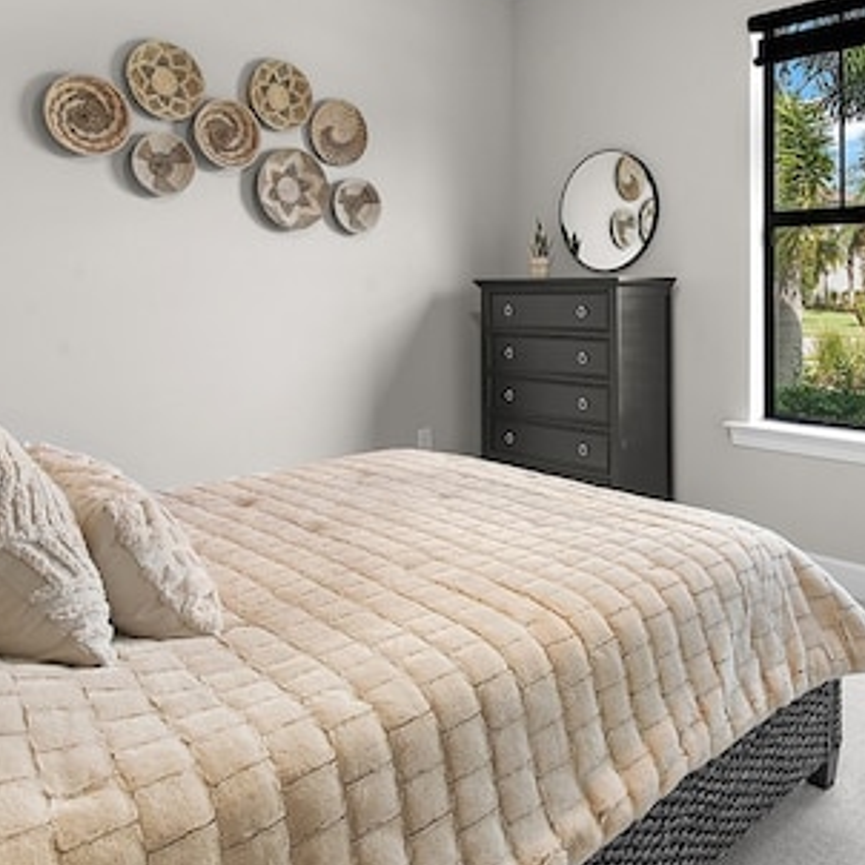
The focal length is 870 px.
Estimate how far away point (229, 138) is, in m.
3.352
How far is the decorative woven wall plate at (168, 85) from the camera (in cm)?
319.1
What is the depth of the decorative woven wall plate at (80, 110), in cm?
300.2
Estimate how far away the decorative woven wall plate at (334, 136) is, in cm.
373.1
